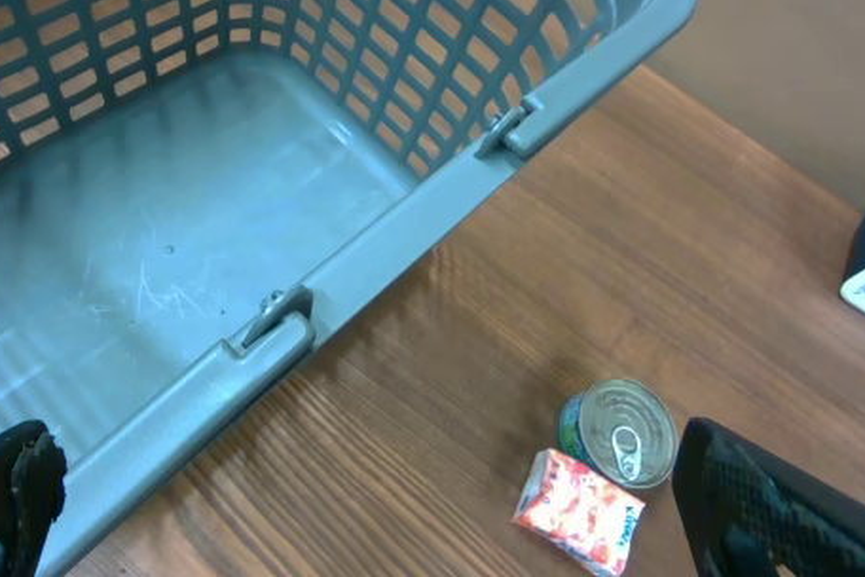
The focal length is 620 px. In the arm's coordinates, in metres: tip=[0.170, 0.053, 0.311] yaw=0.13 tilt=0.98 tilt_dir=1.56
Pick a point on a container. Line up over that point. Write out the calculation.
Container: pixel (143, 111)
Spot straight below the gripper: (254, 543)
Gap right in the image: about -0.112 m
Gap up in the image: about 0.289 m
Image right, in the arm's axes = (cos(yaw), sin(yaw)) = (cos(0.13), sin(0.13)) = (0.992, 0.130)
Image up, in the arm's axes = (-sin(yaw), cos(yaw)) = (-0.130, 0.992)
Move = gap right * image right + gap up * image up = -0.112 * (0.992, 0.130) + 0.289 * (-0.130, 0.992) = (-0.149, 0.272) m
Goal = tip + move = (0.170, 0.053) + (-0.149, 0.272) = (0.021, 0.325) m
Distance to move = sqrt((-0.149)^2 + 0.272^2) = 0.310 m
Lined up before moving (within 0.02 m)? 0.310 >= 0.02, so no
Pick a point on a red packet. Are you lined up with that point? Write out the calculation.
Red packet: pixel (577, 509)
Spot straight below the gripper: (254, 543)
Gap right in the image: about 0.202 m
Gap up in the image: about 0.021 m
Image right, in the arm's axes = (cos(yaw), sin(yaw)) = (cos(0.13), sin(0.13)) = (0.992, 0.130)
Image up, in the arm's axes = (-sin(yaw), cos(yaw)) = (-0.130, 0.992)
Move = gap right * image right + gap up * image up = 0.202 * (0.992, 0.130) + 0.021 * (-0.130, 0.992) = (0.198, 0.047) m
Goal = tip + move = (0.170, 0.053) + (0.198, 0.047) = (0.368, 0.100) m
Distance to move = sqrt(0.198^2 + 0.047^2) = 0.204 m
Lined up (within 0.02 m)? 0.204 >= 0.02, so no
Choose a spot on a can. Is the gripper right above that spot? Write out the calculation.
Can: pixel (619, 426)
Spot straight below the gripper: (254, 543)
Gap right in the image: about 0.243 m
Gap up in the image: about 0.076 m
Image right, in the arm's axes = (cos(yaw), sin(yaw)) = (cos(0.13), sin(0.13)) = (0.992, 0.130)
Image up, in the arm's axes = (-sin(yaw), cos(yaw)) = (-0.130, 0.992)
Move = gap right * image right + gap up * image up = 0.243 * (0.992, 0.130) + 0.076 * (-0.130, 0.992) = (0.231, 0.107) m
Goal = tip + move = (0.170, 0.053) + (0.231, 0.107) = (0.401, 0.160) m
Distance to move = sqrt(0.231^2 + 0.107^2) = 0.255 m
Lined up (within 0.02 m)? 0.255 >= 0.02, so no
